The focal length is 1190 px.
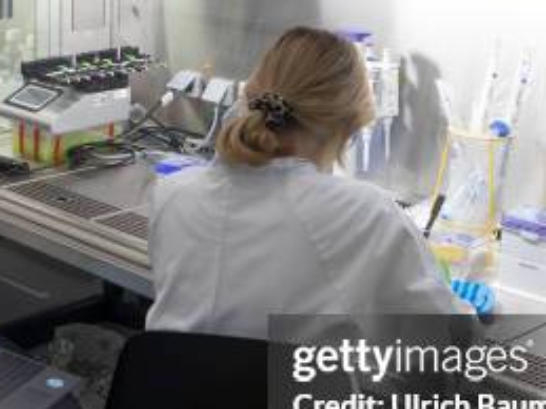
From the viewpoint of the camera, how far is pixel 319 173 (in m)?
1.88

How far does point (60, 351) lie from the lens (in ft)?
10.5

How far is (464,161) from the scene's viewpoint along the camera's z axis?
2.49 metres

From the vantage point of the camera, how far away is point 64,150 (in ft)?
9.81

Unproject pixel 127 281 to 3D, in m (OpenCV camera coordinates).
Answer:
(-0.29, 0.15, 2.36)

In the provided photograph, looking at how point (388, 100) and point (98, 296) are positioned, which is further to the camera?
point (98, 296)

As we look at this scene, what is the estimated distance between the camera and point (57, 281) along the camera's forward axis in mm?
3364

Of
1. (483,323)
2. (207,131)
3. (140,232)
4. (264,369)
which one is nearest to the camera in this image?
(264,369)

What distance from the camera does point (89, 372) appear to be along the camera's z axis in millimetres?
3129

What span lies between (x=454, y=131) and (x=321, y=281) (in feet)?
2.61

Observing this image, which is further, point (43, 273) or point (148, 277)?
point (43, 273)

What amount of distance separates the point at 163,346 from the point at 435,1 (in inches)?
47.7

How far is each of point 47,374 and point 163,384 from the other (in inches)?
31.0

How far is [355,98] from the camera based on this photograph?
6.40 feet

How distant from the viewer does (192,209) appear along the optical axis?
1875mm

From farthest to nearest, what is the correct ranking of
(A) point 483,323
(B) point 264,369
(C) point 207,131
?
(C) point 207,131 → (A) point 483,323 → (B) point 264,369

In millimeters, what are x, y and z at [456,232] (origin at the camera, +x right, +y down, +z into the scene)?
(364, 57, 2424)

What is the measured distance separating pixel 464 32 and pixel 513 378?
34.9 inches

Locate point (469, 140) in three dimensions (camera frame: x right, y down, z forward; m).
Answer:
(0.39, -0.13, 2.46)

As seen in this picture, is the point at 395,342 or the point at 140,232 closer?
the point at 395,342

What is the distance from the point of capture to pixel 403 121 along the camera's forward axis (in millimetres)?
2689

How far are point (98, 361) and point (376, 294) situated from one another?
1498 millimetres

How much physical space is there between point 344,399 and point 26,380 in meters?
0.90
